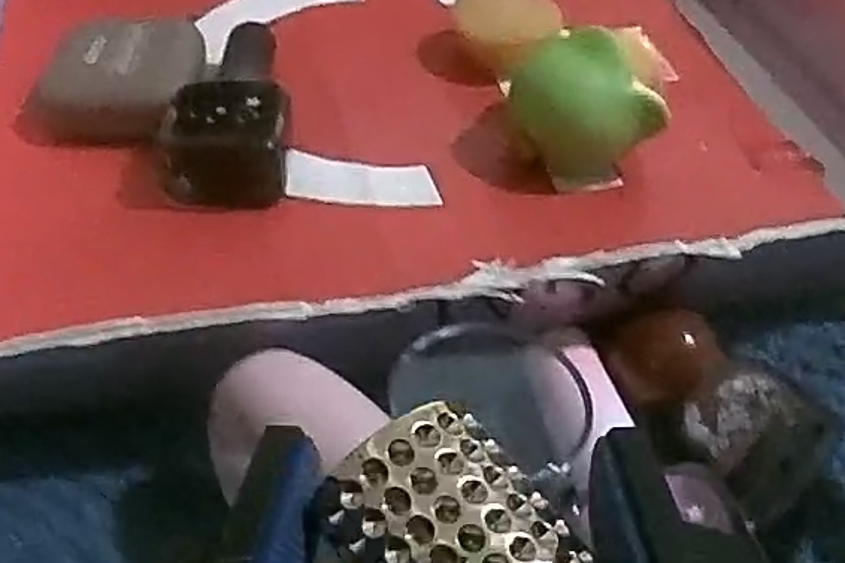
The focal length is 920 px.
From the camera's view, which side of the black nail polish bottle at <229, 126> should you push, right or left, to slide it toward the green frog toy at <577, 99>?
left
If this photo were printed on thin paper and held up to a light, would the green frog toy look to the left or right of the black nail polish bottle at <229, 126> when seen from the back?
left
